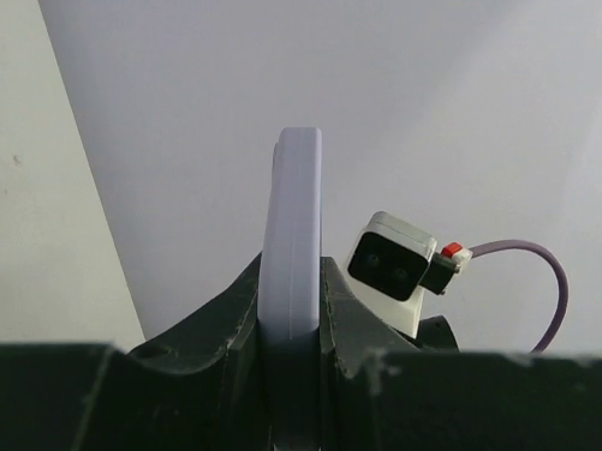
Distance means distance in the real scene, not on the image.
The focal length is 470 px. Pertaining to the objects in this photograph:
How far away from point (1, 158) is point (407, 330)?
0.47 m

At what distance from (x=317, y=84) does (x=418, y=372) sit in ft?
2.53

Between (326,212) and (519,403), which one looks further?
(326,212)

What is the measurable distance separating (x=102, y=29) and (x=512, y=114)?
2.266 ft

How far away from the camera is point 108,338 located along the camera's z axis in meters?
0.66

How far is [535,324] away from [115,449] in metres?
0.96

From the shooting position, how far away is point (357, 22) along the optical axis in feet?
2.46

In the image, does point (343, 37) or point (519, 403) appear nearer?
point (519, 403)

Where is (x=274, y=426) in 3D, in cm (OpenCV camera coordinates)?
(-0.6, 4.4, 10.5)

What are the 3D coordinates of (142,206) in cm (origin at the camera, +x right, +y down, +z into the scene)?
(-26.1, -3.1, 78.3)

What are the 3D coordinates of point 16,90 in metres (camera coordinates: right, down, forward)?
(-0.351, -0.167, 0.581)

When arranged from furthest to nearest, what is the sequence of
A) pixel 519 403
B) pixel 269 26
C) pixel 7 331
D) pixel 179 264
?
pixel 179 264 > pixel 269 26 > pixel 7 331 > pixel 519 403

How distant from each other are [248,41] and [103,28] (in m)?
0.23

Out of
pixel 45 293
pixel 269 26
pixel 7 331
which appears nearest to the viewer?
pixel 7 331

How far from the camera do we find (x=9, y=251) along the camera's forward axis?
0.50 meters

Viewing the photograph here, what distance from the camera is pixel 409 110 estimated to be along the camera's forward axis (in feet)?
2.57

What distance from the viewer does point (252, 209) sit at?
31.29 inches

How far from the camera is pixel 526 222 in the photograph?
0.83 m

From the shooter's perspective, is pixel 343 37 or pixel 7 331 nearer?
pixel 7 331

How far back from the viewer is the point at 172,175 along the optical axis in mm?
777

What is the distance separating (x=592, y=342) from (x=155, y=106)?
903mm

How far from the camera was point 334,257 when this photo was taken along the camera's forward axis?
0.82 metres

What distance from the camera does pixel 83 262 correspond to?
0.64 m
